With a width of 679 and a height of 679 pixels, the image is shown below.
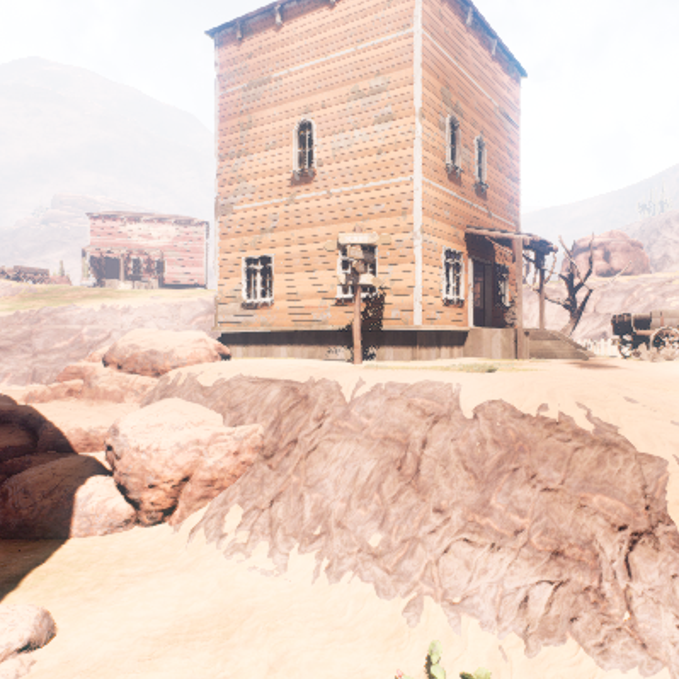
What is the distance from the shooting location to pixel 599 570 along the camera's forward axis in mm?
5089

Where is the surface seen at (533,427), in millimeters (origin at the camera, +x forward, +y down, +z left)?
(6860, 1155, -2561)

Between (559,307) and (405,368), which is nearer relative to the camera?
(405,368)

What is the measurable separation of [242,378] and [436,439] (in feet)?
17.1

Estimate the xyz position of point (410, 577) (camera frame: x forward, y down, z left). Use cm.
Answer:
(602, 265, -82)

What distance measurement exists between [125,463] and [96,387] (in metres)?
4.28

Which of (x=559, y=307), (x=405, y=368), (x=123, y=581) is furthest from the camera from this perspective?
(x=559, y=307)

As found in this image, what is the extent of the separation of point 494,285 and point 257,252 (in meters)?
8.12

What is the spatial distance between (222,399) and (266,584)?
190 inches

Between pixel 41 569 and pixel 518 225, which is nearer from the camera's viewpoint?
pixel 41 569

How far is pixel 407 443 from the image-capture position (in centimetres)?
767

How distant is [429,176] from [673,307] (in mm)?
20090

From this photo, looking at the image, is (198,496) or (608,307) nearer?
(198,496)

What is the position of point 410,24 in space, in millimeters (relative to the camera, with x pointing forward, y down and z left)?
(14639, -8569, -2003)

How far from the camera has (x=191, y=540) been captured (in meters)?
8.37

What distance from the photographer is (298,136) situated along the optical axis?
1725cm

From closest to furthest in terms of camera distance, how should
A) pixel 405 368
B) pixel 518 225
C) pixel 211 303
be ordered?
pixel 405 368, pixel 518 225, pixel 211 303

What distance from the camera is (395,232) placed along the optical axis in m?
15.0

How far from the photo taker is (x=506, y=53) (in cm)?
1924

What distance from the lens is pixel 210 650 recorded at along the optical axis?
217 inches

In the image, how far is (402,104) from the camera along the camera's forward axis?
1482cm

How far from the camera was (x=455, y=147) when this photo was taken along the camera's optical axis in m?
16.4

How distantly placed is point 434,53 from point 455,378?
10.9m
